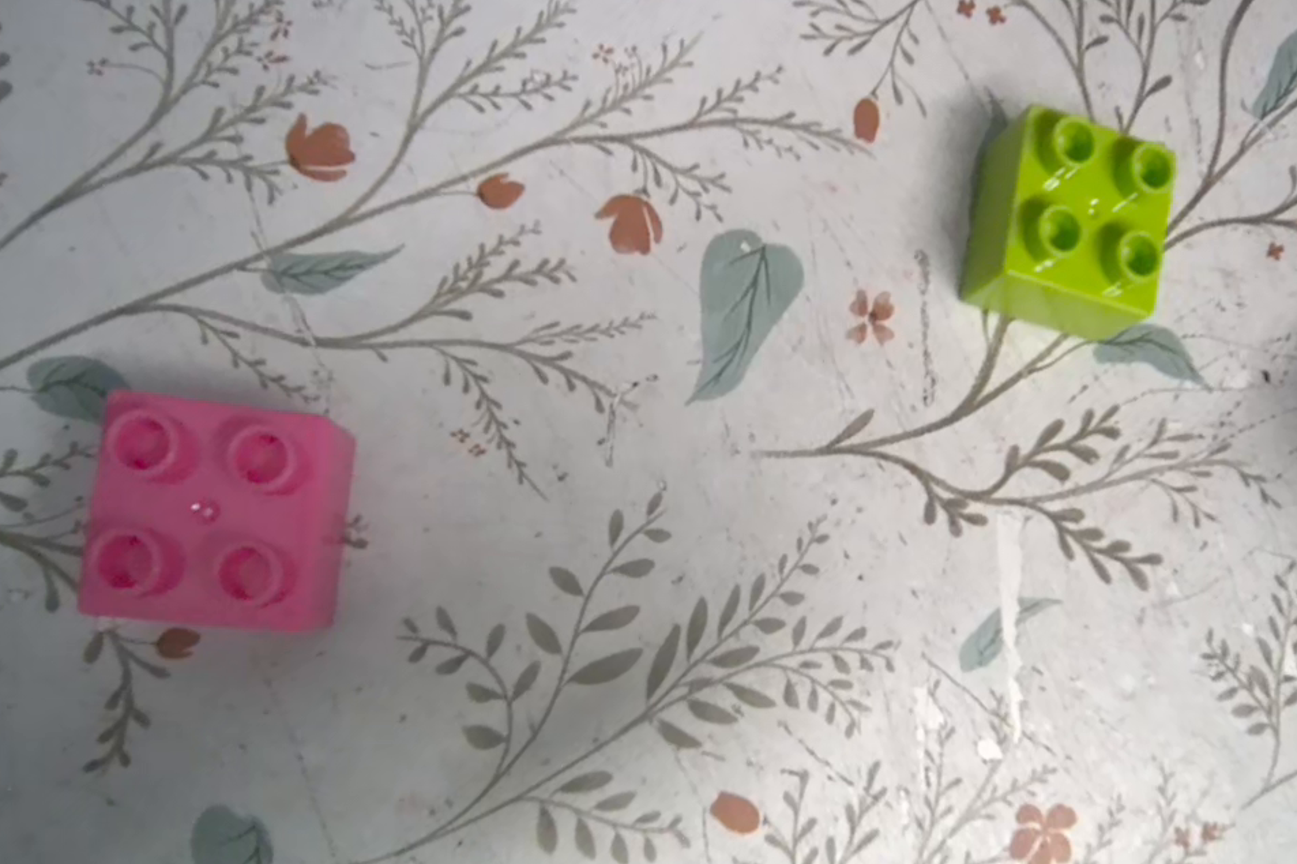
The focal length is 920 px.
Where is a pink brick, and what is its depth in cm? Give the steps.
Location: (220, 498)
Edges: (203, 626), (231, 405)
Size in the image = √((231 - 203)² + (626 - 405)²) = 223 px
Physical size ≈ 3.1 cm
Distance from the camera = focal length · physical size / size in the image = 920 · 3.1 / 223 = 12.8 cm
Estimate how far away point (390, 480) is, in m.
0.162
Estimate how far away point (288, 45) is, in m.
0.163
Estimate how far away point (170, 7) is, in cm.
16.0
